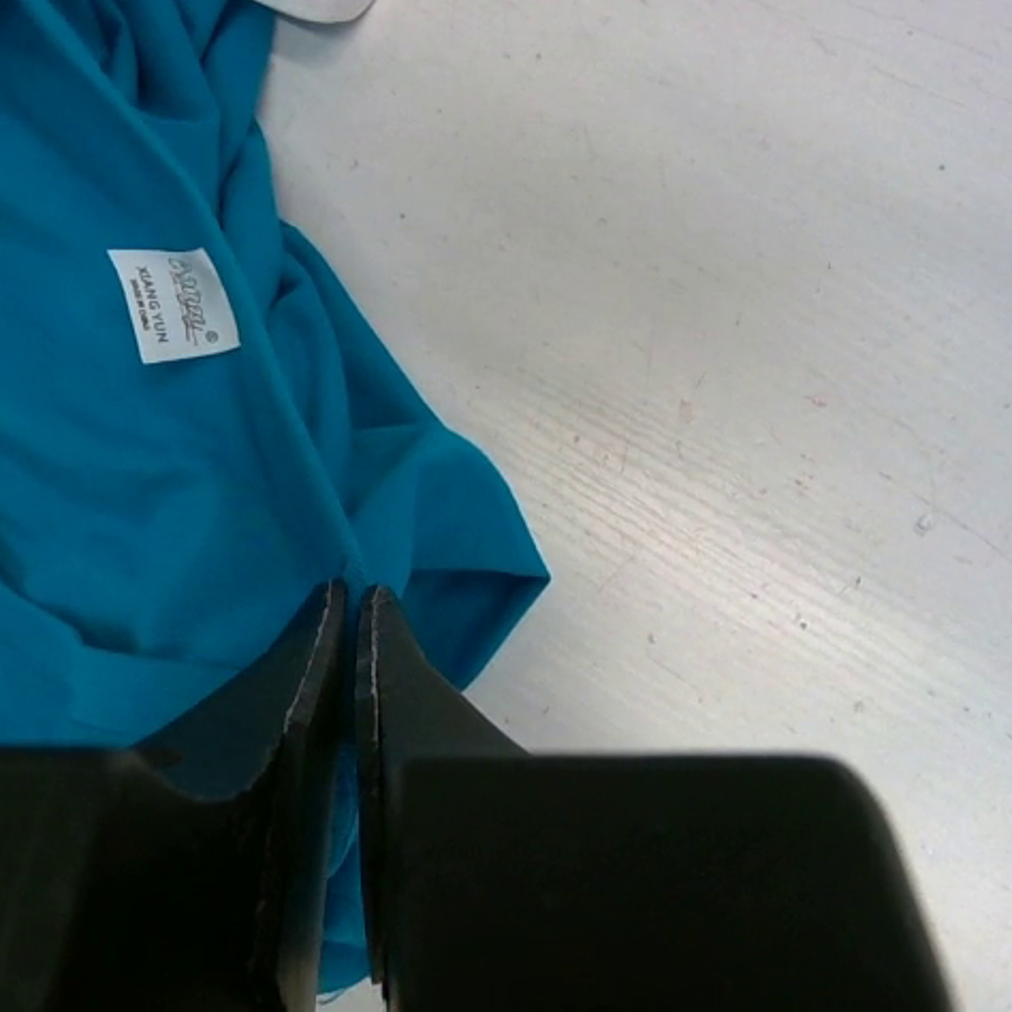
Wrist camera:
To grasp the white label at column 174, row 291, the gripper must open about 2 cm.
The z-distance from the camera to the white label at column 174, row 291 is 19 cm.
